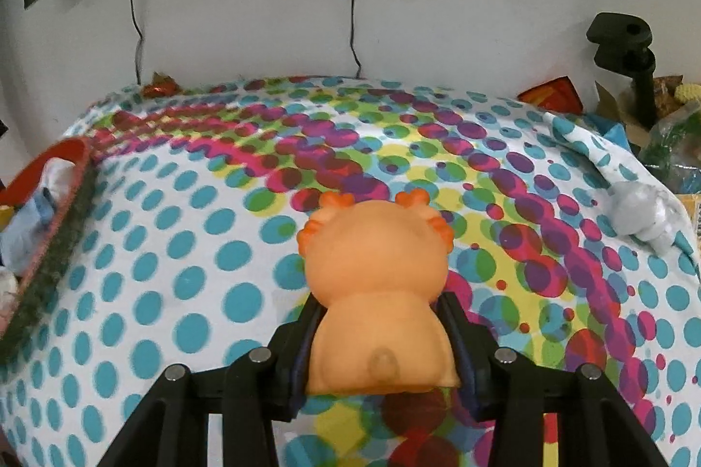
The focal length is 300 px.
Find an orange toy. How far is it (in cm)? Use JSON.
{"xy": [377, 265], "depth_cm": 8.8}
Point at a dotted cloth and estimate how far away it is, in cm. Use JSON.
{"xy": [186, 267], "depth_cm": 15.8}
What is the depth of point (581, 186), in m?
0.225
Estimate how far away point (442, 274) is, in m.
0.098
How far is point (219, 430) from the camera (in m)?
0.099
